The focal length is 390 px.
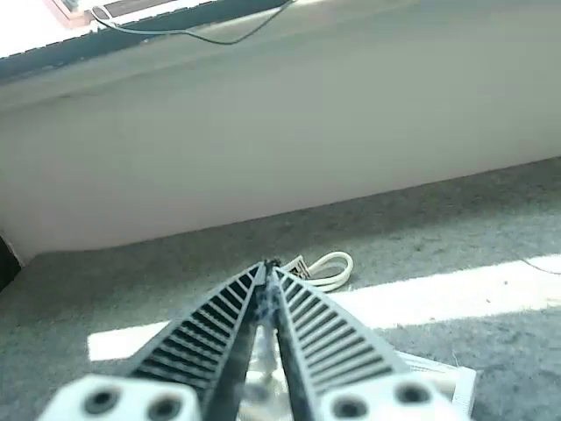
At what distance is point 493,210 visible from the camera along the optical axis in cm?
47.0

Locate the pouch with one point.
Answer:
[438, 381]

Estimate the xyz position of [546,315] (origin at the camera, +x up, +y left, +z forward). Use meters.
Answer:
(-0.087, -0.223, 0.332)

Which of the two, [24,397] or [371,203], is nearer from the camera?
[24,397]

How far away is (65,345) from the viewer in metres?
0.437

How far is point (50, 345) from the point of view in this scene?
0.443m

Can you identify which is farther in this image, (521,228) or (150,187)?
(150,187)

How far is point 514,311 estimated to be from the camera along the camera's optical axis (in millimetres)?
343

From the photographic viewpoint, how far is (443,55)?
18.29 inches

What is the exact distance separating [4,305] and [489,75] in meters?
0.688

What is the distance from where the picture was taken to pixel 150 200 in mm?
563

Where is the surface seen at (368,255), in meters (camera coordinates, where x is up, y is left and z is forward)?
(-0.050, -0.100, 0.450)

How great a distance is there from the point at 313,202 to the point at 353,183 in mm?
62

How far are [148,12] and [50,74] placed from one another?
0.128 metres

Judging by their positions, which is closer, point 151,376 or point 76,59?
point 151,376

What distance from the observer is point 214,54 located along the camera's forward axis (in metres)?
0.461

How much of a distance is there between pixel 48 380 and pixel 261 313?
0.384m

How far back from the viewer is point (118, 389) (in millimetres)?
74
